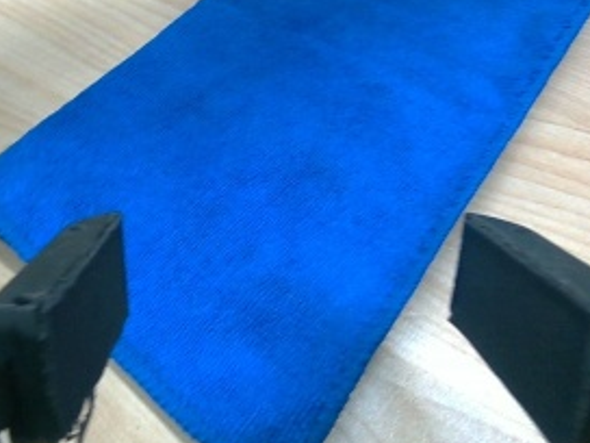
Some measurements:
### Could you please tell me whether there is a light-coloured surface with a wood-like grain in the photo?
Yes, there is a light surface with a wood-like grain.

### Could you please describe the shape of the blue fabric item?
It appears to be rectangular, with straight edges.

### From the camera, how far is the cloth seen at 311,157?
about 174 mm

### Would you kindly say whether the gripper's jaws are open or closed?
They are open.

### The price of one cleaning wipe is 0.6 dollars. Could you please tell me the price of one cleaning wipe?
0.6 dollars

